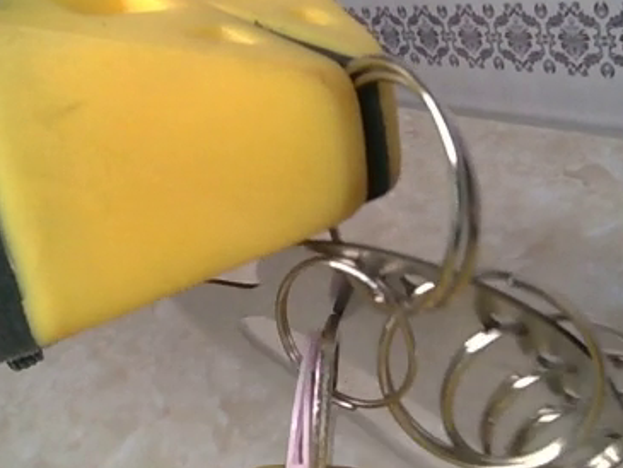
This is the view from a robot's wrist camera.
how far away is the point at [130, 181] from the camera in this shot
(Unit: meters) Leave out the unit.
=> 0.06
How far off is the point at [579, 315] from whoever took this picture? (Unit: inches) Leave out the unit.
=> 17
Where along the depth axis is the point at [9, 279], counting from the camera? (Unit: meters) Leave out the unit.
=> 0.07
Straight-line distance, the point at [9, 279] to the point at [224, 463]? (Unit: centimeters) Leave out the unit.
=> 40
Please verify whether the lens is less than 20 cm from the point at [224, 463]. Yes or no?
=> No
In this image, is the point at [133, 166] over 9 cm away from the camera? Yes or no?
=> No
